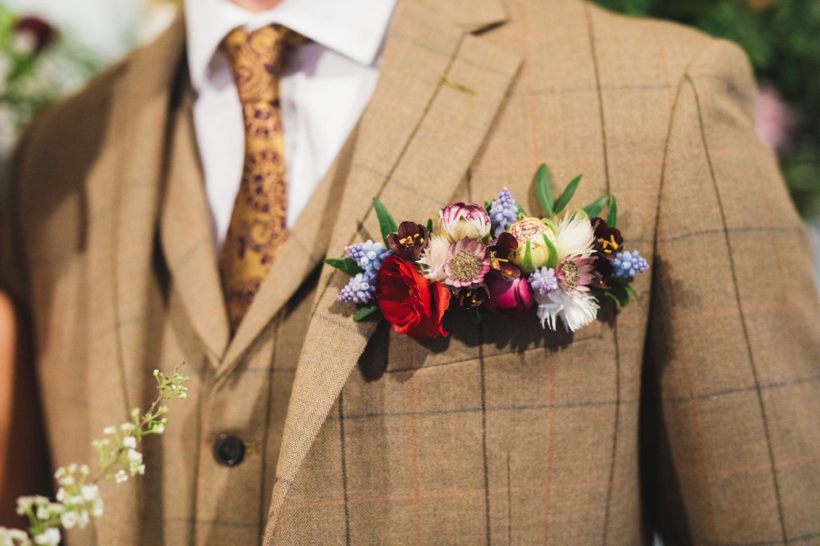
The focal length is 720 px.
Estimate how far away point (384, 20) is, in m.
0.368
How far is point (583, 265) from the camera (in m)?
0.293
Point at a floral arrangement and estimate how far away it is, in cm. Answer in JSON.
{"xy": [492, 263], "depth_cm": 28.7}
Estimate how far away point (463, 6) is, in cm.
36.8
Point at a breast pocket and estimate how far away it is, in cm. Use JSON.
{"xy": [470, 343], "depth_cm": 31.8}
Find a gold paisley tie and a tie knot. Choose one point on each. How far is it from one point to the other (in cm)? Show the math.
Gold paisley tie: pixel (258, 165), depth ≈ 37.4 cm
Tie knot: pixel (259, 59), depth ≈ 37.5 cm
Offset across the image ≈ 5.5 cm
Depth offset = 37.5 - 37.4 = 0.1 cm
Straight-line distance = √(offset across the image² + depth offset²) = √(5.5² + 0.1²) = 5.5 cm
